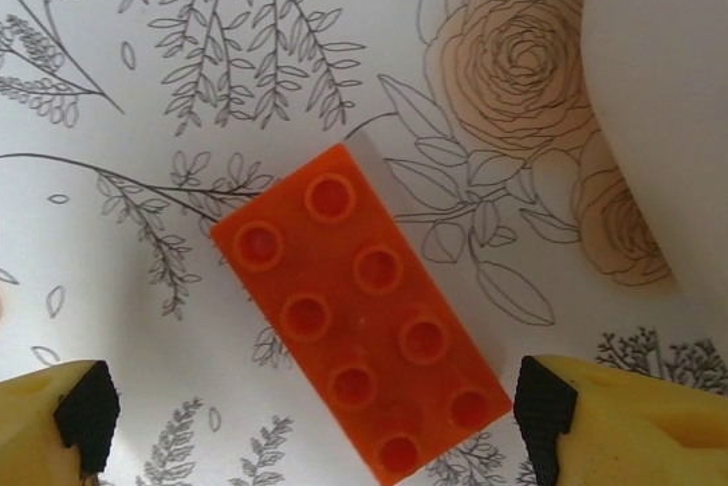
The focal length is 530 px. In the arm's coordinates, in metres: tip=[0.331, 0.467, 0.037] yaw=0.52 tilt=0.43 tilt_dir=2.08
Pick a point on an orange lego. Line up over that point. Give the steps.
Orange lego: at (321, 255)
Going straight down, the gripper lands at: (316, 367)
Offset right in the picture ≈ 0.001 m
Offset up in the picture ≈ 0.021 m
Picture right, in the arm's axes = (cos(yaw), sin(yaw)) = (cos(0.52), sin(0.52)) = (0.868, 0.497)
Picture up, in the arm's axes = (-sin(yaw), cos(yaw)) = (-0.497, 0.868)
Move = offset right × picture right + offset up × picture up = 0.001 × (0.868, 0.497) + 0.021 × (-0.497, 0.868) = (-0.010, 0.019) m
New position = tip + move = (0.331, 0.467) + (-0.010, 0.019) = (0.321, 0.486) m
Distance to move = √((-0.010)² + 0.019²) = 0.021 m
Lined up before moving (within 0.02 m)? 0.021 ≥ 0.02, so no
